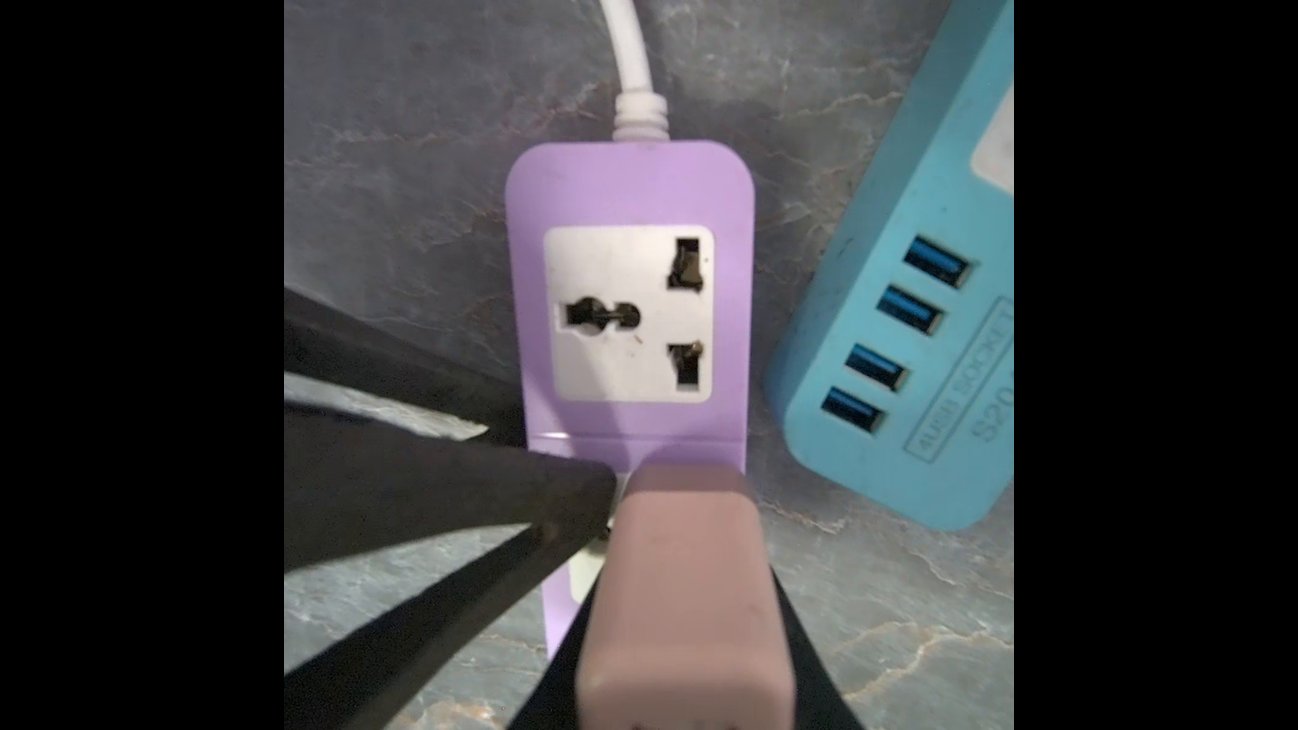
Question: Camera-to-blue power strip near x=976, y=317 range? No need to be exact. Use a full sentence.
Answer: Measured from the camera, the blue power strip near x=976, y=317 is 79 millimetres away.

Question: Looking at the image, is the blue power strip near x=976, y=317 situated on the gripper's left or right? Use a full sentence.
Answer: To bring the tool in line with the blue power strip near x=976, y=317, nudge it right.

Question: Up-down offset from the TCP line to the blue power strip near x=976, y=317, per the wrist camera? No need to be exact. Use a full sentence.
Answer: In the tool frame, the up-or-down offset from the tool line to the blue power strip near x=976, y=317 is 58 millimetres up.

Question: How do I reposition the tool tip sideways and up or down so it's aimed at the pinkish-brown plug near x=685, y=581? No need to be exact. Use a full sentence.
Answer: Before approaching the pinkish-brown plug near x=685, y=581, the arm must first move 2 millimetres to the right and 33 millimetres up.

